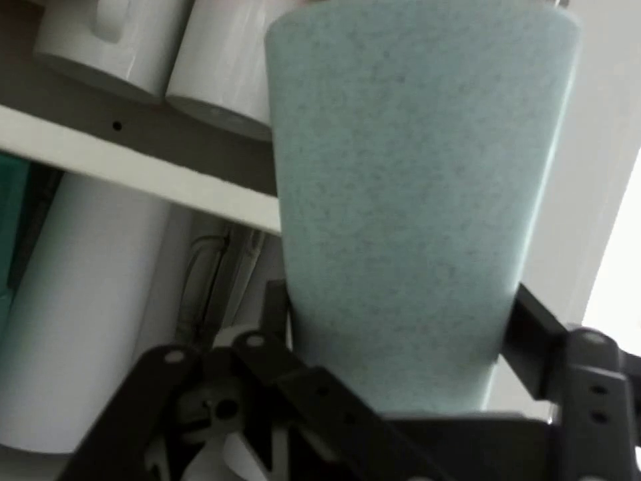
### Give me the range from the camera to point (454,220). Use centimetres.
~12.1 centimeters

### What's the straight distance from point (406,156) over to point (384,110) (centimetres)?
~1.2 centimeters

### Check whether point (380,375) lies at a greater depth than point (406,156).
Yep

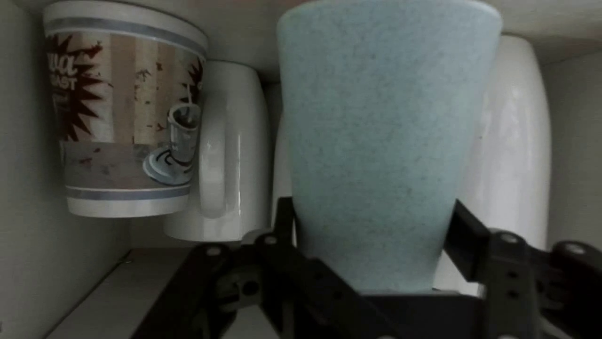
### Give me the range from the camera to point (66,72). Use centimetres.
~18.1 centimeters

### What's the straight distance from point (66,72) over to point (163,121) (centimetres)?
~5.3 centimeters

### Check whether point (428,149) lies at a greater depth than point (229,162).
Nope

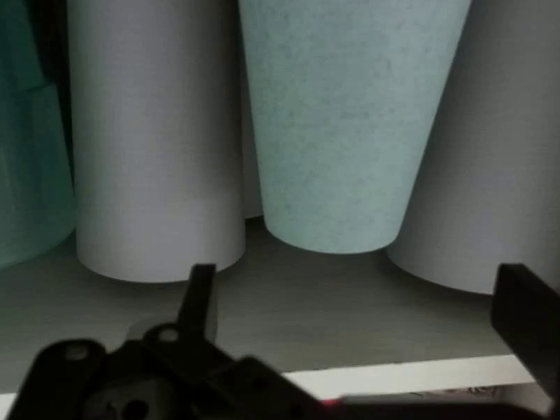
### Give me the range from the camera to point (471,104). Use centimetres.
~21.7 centimeters

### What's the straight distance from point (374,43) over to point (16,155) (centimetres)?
~13.3 centimeters

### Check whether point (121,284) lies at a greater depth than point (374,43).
Yep

